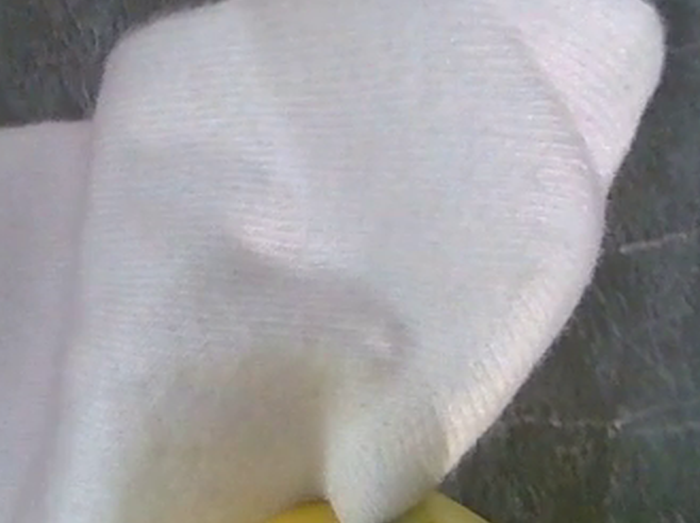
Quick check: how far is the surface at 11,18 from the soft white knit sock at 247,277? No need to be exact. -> 86 millimetres
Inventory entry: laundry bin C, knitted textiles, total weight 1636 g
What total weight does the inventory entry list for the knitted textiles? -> 1636 g
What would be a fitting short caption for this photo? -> Folded white knit on a dark surface
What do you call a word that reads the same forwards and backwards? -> A word that reads the same in both directions is called a palindrome.
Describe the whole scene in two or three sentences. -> A pale, finely ribbed piece of knitted fabric fills most of the view, folded and softly creased. It lies over a dark grey surface with a few light scratch-like marks. Something yellow shows at the bottom edge.
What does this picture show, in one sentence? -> It shows a close-up of a soft, whitish knitted item on a dark, marked surface, with a bit of yellow at the bottom.
